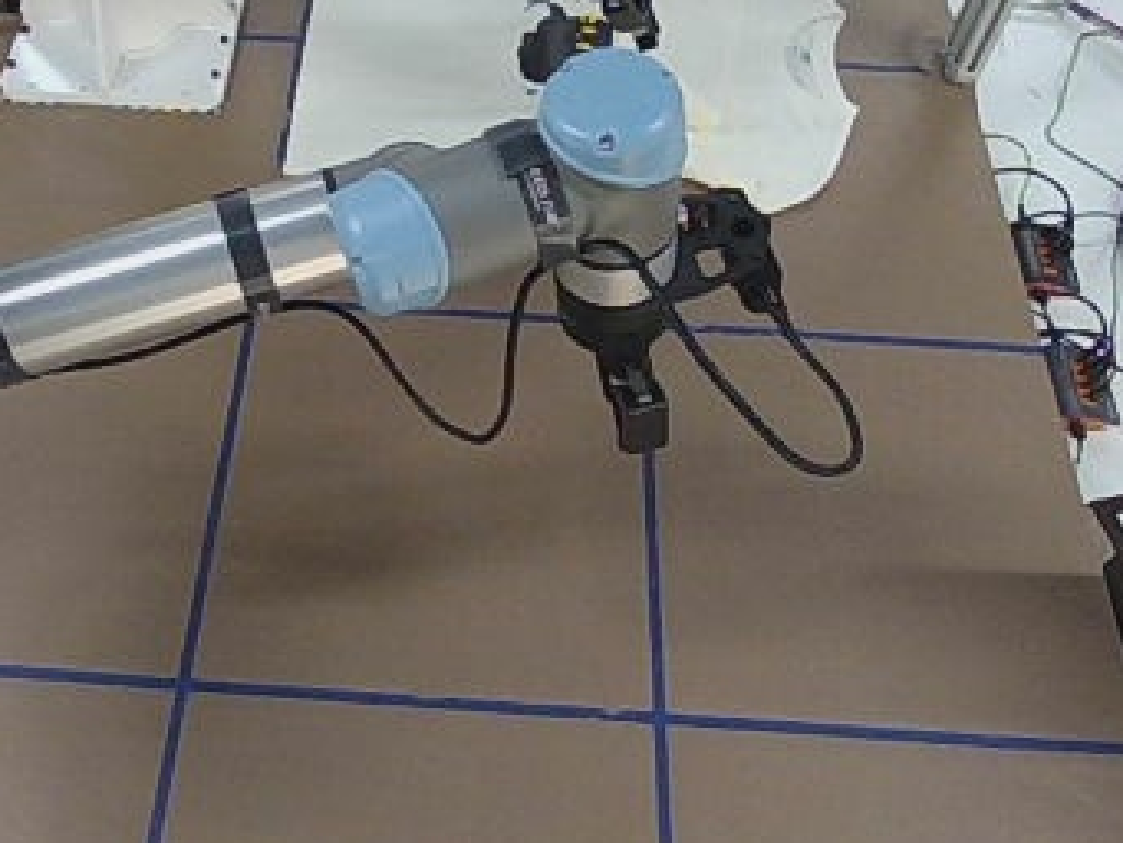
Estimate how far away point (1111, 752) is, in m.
0.984
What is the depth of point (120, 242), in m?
0.745
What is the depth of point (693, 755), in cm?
98.8
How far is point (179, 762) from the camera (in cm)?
98.4
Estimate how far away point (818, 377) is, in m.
1.200
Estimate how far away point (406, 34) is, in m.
1.489
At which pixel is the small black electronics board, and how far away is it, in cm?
(1045, 248), 137.5 cm
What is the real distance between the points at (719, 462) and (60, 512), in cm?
61.4
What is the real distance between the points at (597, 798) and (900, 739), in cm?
25.8
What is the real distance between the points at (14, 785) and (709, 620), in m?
0.594
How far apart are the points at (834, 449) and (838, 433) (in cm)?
2.2
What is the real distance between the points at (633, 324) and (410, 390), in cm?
46.8
